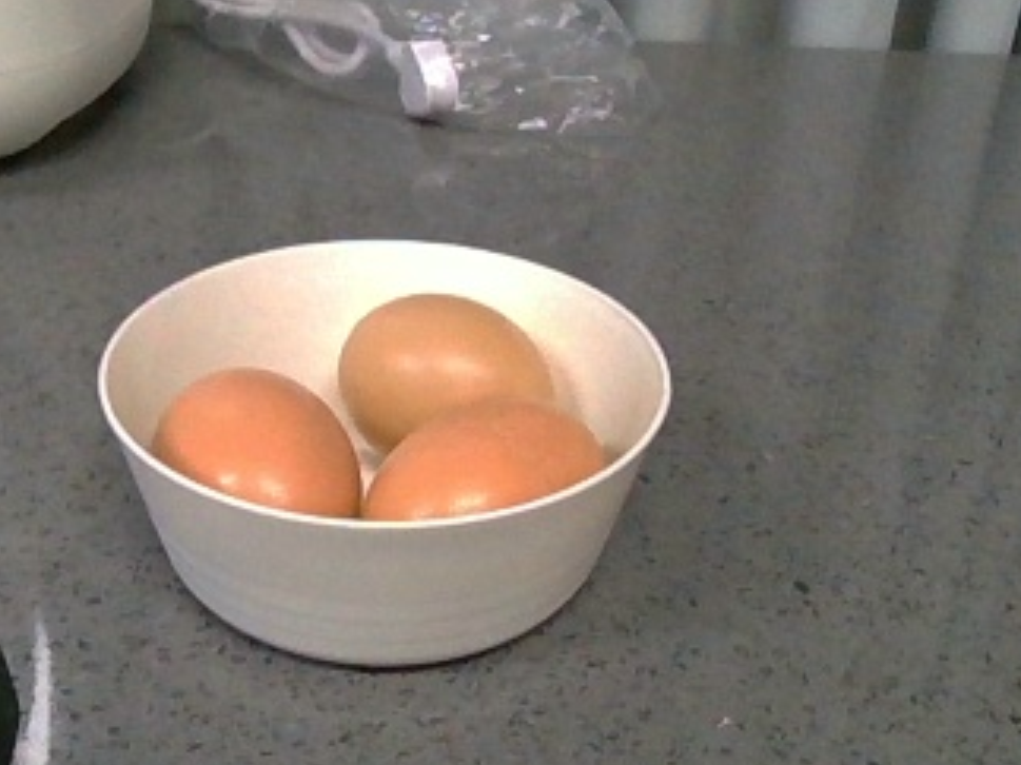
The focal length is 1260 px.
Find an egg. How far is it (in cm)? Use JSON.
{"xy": [248, 431], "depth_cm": 25.3}
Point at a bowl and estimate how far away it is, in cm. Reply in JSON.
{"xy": [330, 589], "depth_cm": 23.3}
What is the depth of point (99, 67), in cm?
50.0
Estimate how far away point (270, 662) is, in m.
0.255
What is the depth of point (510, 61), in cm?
54.2
